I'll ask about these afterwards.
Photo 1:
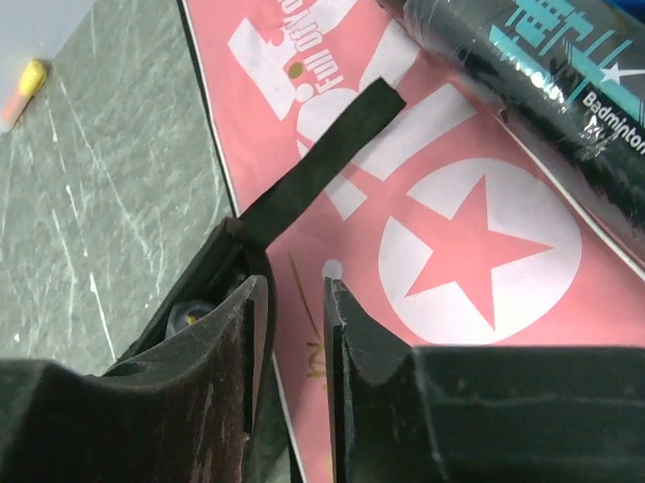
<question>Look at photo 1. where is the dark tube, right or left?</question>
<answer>right</answer>
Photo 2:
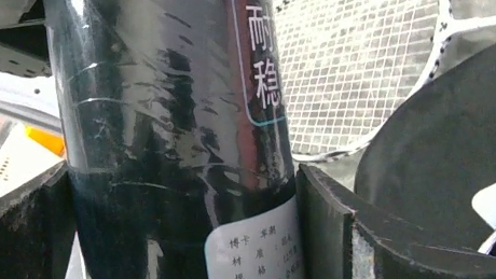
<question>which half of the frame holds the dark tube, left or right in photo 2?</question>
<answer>left</answer>
